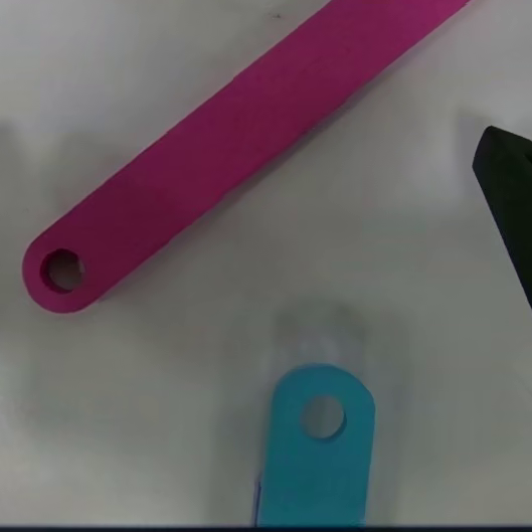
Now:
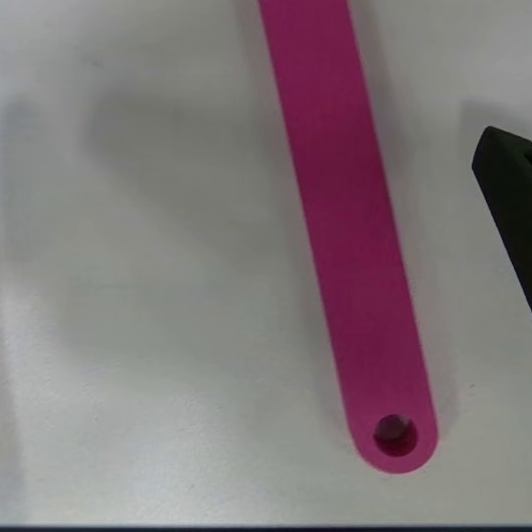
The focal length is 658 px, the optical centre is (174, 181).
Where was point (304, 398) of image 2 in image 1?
out of view
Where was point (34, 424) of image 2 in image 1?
out of view
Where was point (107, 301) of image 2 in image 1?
out of view
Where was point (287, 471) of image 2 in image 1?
out of view
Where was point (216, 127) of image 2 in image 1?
out of view
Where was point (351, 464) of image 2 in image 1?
out of view
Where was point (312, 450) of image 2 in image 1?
out of view
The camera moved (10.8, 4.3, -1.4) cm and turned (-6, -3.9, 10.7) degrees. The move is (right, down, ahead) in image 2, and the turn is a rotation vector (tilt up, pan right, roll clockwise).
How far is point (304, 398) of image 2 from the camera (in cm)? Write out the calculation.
Match in image 1: out of view, so can't triangulate
Depth ≈ 14.3 cm
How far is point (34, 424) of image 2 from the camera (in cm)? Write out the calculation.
Match in image 1: out of view, so can't triangulate
Depth ≈ 15.2 cm
